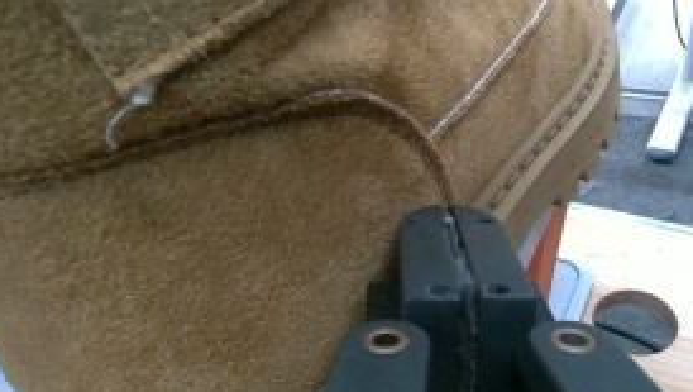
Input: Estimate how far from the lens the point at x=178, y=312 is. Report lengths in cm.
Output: approximately 11.4 cm
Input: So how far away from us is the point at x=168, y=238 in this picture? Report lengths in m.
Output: approximately 0.109 m
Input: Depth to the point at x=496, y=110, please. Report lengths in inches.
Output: approximately 5.8 in
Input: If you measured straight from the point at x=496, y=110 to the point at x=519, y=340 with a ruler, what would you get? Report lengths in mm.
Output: approximately 85 mm
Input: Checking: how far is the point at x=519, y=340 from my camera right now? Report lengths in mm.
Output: approximately 76 mm
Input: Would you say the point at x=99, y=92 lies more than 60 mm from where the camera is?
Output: yes
